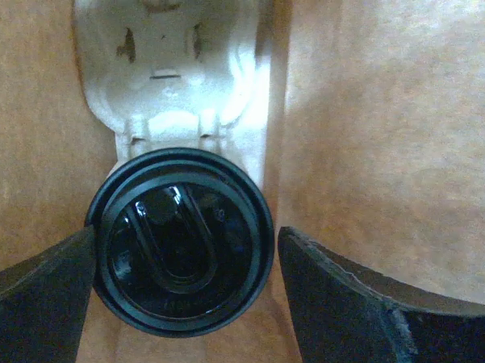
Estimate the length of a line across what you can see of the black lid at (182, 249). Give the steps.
Physical size: about 8.2 cm
Edges: (170, 148), (193, 335)
Apparent size = sqrt((193 - 170)^2 + (335 - 148)^2) = 188 px
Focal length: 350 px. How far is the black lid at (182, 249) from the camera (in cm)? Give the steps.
Distance = focal length * physical size / apparent size = 350 * 8.2 / 188 = 15.3 cm
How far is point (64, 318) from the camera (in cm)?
11.0
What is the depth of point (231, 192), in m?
0.144
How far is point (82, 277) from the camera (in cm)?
12.7
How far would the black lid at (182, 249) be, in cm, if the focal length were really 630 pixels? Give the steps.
Distance = focal length * physical size / apparent size = 630 * 8.2 / 188 = 27.5 cm
